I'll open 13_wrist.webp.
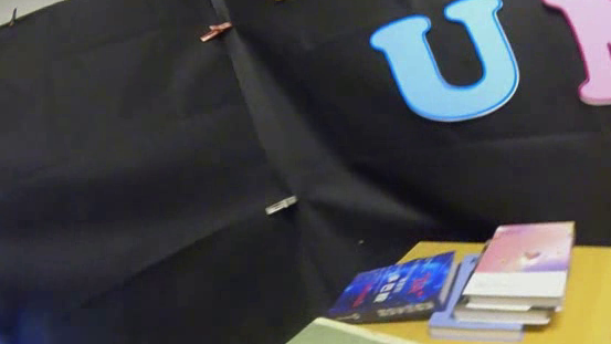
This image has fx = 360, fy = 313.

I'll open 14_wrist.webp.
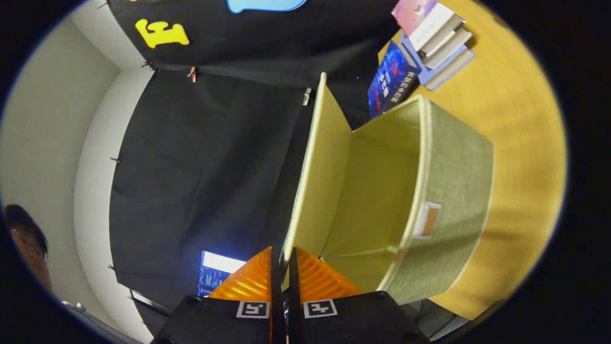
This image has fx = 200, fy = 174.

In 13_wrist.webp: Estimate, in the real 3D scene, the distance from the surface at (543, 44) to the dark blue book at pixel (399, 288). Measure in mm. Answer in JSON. {"estimate_mm": 677}
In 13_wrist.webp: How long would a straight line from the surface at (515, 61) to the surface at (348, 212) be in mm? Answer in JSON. {"estimate_mm": 766}
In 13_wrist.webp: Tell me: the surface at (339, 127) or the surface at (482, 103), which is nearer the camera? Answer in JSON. {"estimate": "surface at (482, 103)"}
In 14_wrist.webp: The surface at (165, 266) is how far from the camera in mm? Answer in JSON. {"estimate_mm": 826}
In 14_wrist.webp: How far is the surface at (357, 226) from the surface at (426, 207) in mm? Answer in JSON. {"estimate_mm": 209}
